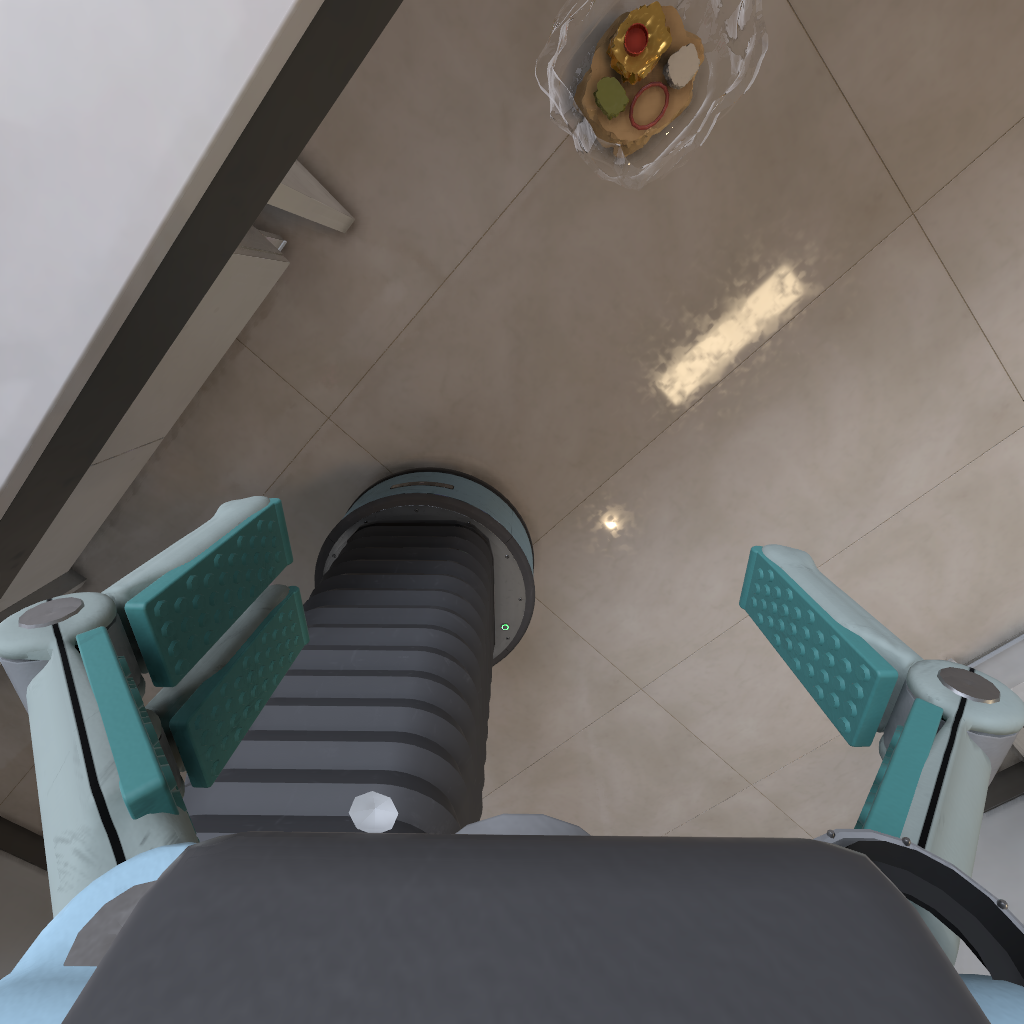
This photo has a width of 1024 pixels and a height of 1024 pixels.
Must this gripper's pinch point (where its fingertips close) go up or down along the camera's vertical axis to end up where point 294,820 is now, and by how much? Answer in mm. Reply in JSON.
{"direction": "down", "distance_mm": 264}

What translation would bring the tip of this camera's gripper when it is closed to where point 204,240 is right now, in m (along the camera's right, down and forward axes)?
(-0.221, -0.210, 0.214)

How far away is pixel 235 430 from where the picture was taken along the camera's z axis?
3.939 feet

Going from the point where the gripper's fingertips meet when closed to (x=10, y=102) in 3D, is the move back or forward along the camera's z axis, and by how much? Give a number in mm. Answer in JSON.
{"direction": "forward", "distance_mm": 144}

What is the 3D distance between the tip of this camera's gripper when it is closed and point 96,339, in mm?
370

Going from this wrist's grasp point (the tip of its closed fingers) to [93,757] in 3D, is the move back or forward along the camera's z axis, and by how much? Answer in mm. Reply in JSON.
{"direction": "back", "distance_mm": 79}

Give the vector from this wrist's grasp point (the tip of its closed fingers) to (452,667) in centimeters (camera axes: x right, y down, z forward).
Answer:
(-8.1, 19.0, 51.3)

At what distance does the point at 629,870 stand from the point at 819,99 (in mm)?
1343

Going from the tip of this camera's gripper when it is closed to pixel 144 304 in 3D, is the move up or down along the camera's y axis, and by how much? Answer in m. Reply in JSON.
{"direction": "up", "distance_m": 0.164}

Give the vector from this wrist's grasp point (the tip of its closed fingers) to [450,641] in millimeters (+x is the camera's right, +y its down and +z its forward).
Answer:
(-89, 166, 554)

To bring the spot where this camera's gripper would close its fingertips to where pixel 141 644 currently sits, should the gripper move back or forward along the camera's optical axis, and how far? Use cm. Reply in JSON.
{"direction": "back", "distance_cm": 4.9}

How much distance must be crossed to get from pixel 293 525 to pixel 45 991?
1.385 metres

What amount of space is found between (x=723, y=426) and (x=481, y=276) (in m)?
0.666

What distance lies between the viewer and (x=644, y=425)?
1.183m

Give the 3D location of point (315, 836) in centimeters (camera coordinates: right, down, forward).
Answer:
(-0.9, 1.4, 2.1)

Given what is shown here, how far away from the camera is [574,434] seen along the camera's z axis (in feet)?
3.916

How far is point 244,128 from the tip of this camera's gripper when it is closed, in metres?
0.340

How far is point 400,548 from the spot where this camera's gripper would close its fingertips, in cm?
80.7

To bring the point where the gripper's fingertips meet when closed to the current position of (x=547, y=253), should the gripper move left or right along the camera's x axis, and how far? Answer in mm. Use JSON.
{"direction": "right", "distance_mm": 74}

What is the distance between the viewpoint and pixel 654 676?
149.3 centimetres
